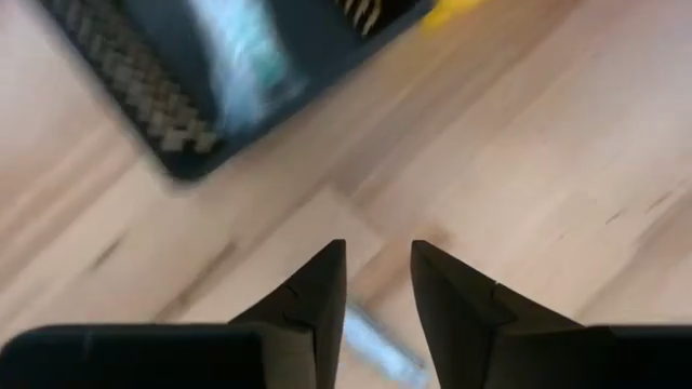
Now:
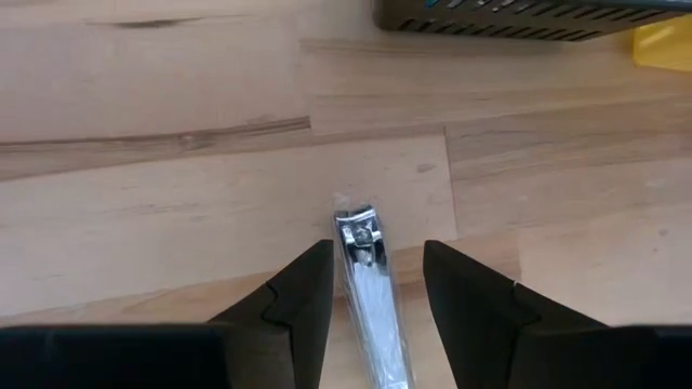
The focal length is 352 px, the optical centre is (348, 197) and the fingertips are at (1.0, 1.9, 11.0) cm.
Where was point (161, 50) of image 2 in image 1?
[125, 263]
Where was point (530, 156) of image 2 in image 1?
[397, 153]
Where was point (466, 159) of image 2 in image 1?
[356, 189]
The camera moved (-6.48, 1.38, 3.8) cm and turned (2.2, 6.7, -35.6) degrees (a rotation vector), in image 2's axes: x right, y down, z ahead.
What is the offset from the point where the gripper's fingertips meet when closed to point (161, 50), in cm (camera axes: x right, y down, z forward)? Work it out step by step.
Same point in image 1: (125, 263)
Lens distortion: small
With the camera's turn undone = (125, 263) rotated by (-2.2, -6.7, 35.6) degrees = (64, 114)
Parallax in x = 64 − 161 = -97 px
Pixels from centre = 64 − 348 = -284 px
Depth = (focal length × move right − pixels from centre × move ahead) ÷ parallax = (352 × (-6.48) − (-284) × 3.8) ÷ (-97) = (-2280.96 − (-1079.2)) ÷ (-97) = -1201.76 ÷ (-97) = 12.4 cm
Right of the camera ≈ -6.7 cm
Down from the camera ≈ -5.3 cm
Offset = (right, down, depth) − fingertips = (-6.7, -5.3, 12.4) − (1.0, 1.9, 11.0) = (-7.7, -7.2, 1.4) cm
Would closing now pinch that exact spot? no
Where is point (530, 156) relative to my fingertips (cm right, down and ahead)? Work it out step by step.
Same point in image 1: (397, 153)
Lens distortion: small
With the camera's turn undone = (397, 153) rotated by (-2.2, -6.7, 35.6) degrees = (370, 190)
Parallax in x = 370 − 530 = -160 px
Pixels from centre = 370 − 348 = 22 px
Depth = (focal length × move right − pixels from centre × move ahead) ÷ parallax = (352 × (-6.48) − 22 × 3.8) ÷ (-160) = (-2280.96 − 83.6) ÷ (-160) = -2364.56 ÷ (-160) = 14.8 cm
Right of the camera = (x − centre x) × depth ÷ focal length = (530 − 348) × 14.8 ÷ 352 = 7.7 cm
Down from the camera = (y − centre y) × depth ÷ focal length = (156 − 197) × 14.8 ÷ 352 = -1.7 cm
Offset = (right, down, depth) − fingertips = (7.7, -1.7, 14.8) − (1.0, 1.9, 11.0) = (6.7, -3.6, 3.8) cm
Would closing now pinch that exact spot? no
